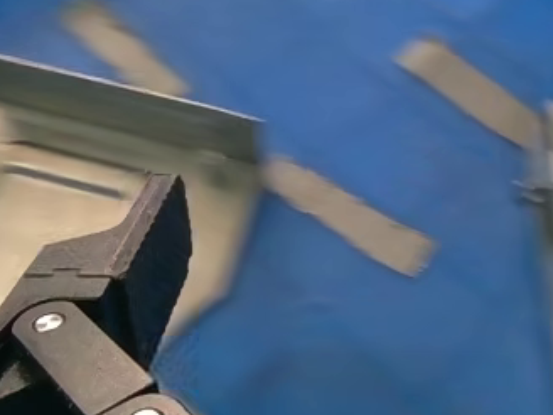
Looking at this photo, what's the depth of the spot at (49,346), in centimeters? 10.0 centimeters
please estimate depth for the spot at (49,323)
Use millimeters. 105 millimeters
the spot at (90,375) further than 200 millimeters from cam no
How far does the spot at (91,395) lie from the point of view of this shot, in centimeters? 9.1 centimeters
